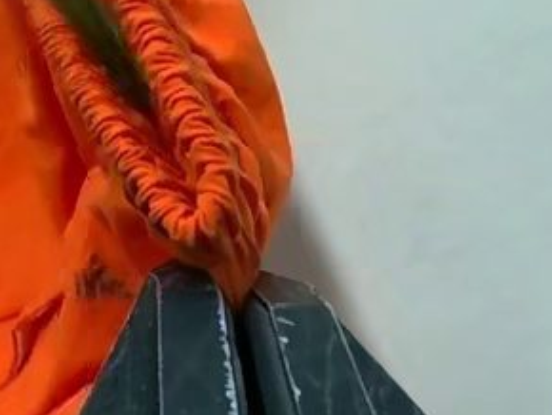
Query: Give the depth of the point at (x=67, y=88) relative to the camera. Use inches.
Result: 3.9 inches
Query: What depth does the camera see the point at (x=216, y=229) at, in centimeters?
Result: 7.7 centimeters
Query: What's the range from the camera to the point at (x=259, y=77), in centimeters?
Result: 11.1 centimeters
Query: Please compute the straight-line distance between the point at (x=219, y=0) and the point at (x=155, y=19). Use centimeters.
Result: 2.3 centimeters
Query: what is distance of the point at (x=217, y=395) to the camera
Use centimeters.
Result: 6.3 centimeters
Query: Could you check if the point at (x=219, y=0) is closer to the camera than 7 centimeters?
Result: no
